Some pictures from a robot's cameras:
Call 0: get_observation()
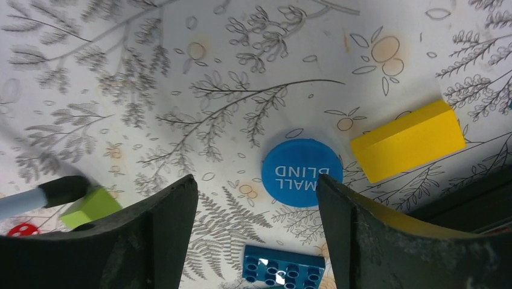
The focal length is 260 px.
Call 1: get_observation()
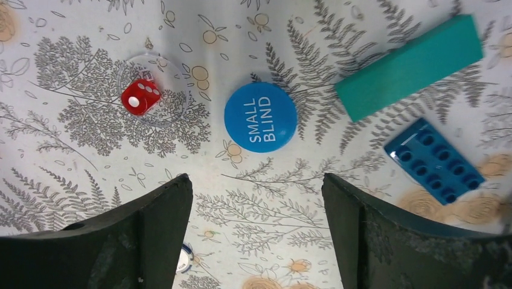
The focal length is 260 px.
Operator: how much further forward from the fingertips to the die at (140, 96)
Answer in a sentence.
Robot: Measured along the approach axis, the fingertips are short of the die at (140, 96) by 46 millimeters.
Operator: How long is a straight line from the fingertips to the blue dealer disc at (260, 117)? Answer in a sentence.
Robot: The separation between the fingertips and the blue dealer disc at (260, 117) measures 47 millimeters.
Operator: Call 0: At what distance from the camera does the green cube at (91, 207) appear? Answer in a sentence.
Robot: The photo places the green cube at (91, 207) at a depth of 185 millimeters.
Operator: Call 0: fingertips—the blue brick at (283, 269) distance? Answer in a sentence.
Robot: The gap between the jaw tips and the blue brick at (283, 269) is about 98 millimeters.
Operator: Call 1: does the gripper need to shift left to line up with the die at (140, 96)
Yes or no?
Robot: Yes.
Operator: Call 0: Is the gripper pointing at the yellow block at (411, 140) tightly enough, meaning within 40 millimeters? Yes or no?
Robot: No.
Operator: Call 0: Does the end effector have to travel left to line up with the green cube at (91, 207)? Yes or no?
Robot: Yes.
